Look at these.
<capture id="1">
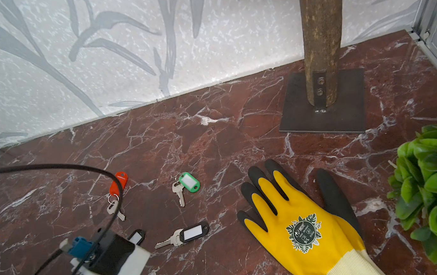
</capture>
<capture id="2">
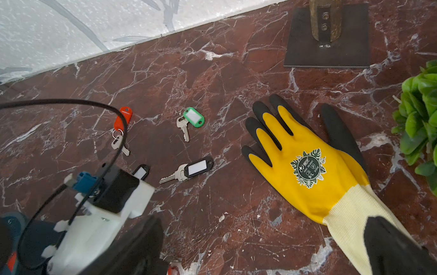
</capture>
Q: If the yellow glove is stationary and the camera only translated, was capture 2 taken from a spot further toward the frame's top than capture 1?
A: No
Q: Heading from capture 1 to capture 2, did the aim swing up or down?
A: Down
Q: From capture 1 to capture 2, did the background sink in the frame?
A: No
